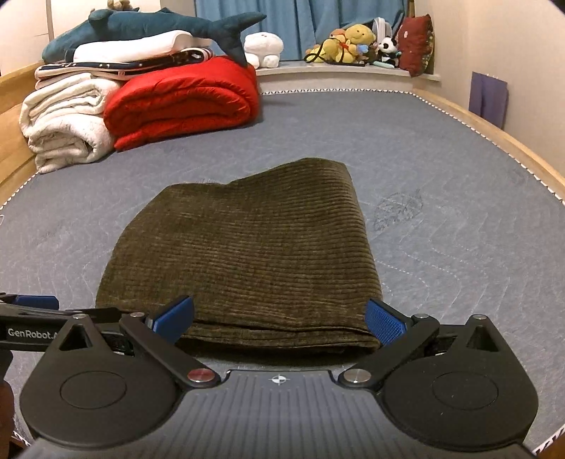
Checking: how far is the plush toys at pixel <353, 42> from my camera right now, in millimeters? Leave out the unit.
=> 1164
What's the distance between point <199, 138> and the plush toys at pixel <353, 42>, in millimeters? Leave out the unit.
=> 1108
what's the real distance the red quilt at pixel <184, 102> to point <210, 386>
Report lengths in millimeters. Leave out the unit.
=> 895
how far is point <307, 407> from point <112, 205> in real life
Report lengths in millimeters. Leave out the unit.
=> 621
